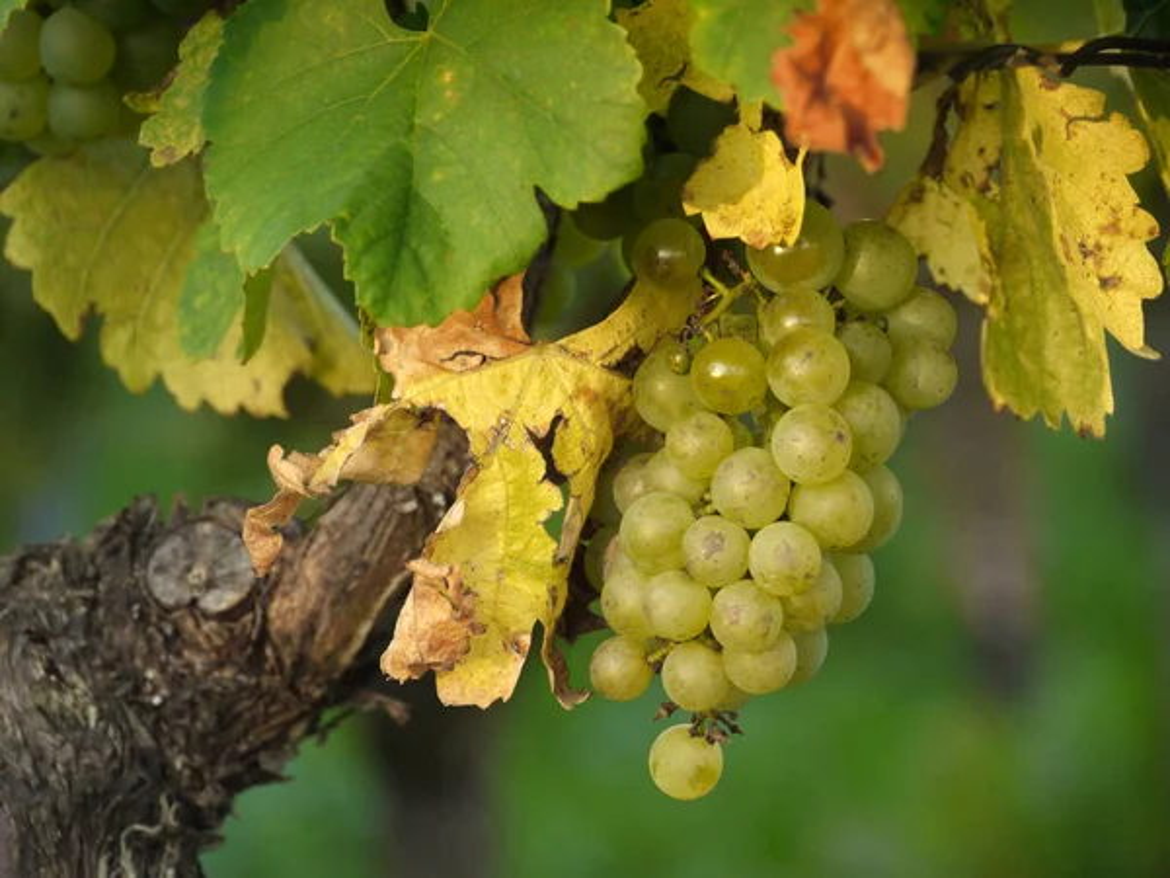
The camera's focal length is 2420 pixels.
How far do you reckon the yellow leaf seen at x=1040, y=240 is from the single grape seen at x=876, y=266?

43mm

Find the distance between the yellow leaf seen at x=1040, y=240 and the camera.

488mm

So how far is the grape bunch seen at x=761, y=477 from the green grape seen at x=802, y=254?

43mm

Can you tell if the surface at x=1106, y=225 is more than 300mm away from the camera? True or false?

True

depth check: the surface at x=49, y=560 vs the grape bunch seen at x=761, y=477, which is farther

The surface at x=49, y=560

